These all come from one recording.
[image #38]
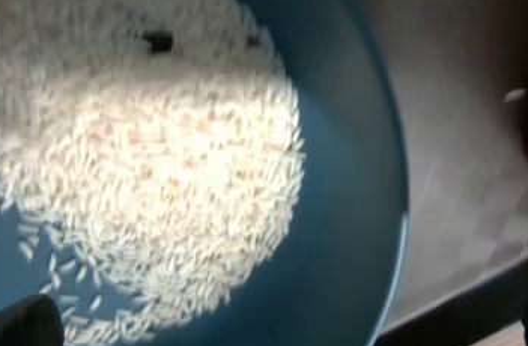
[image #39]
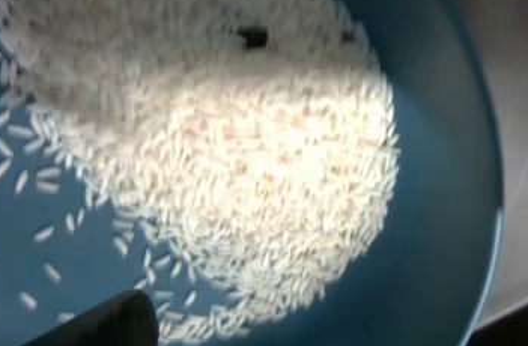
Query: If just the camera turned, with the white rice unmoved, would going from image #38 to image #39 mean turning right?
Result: No
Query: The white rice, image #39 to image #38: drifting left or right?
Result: Left
